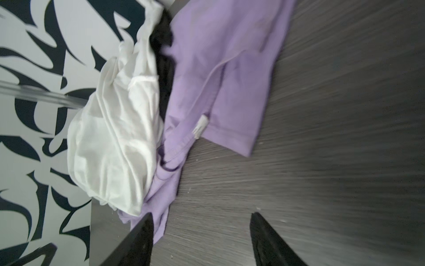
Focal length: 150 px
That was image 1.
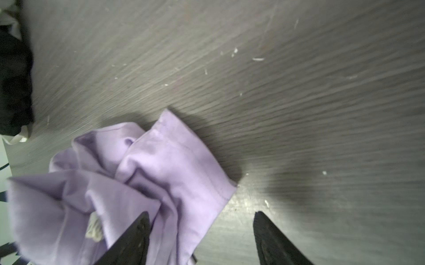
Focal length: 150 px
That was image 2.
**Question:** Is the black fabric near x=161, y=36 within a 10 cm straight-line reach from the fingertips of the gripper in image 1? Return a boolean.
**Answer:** False

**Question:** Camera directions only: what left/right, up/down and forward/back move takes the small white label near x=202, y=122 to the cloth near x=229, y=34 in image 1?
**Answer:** 2.9 cm right; 8.8 cm up; 2.3 cm back.

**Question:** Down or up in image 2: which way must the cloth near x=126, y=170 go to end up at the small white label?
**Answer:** Down.

